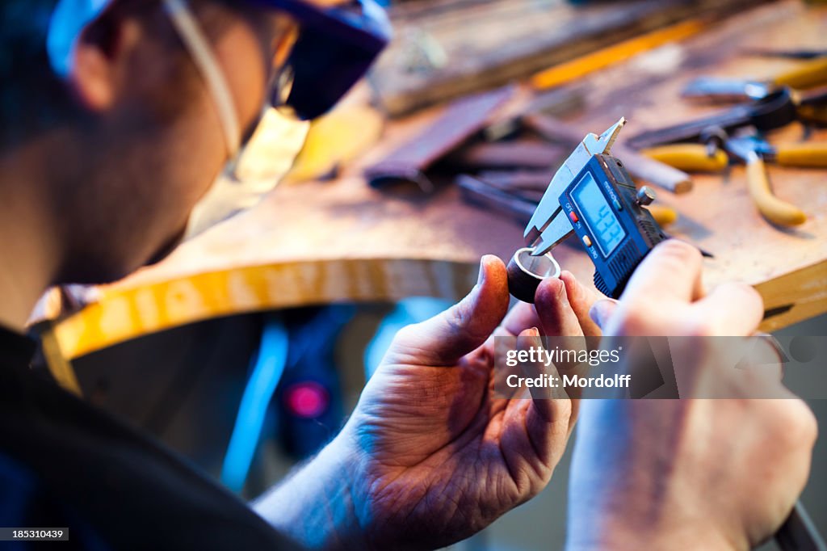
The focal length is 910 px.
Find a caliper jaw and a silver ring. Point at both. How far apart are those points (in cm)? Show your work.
Caliper jaw: at (564, 176), depth: about 36.1 cm
Silver ring: at (529, 273), depth: about 35.8 cm
Gap in the image plane: about 4.1 cm
Depth gap = 36.1 - 35.8 = 0.3 cm
Straight-line distance = sqrt(gap in the image plane^2 + depth gap^2) = sqrt(4.1^2 + 0.3^2) = 4.1 cm
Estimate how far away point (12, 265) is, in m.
0.339
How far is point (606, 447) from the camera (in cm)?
32.0
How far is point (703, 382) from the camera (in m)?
0.306
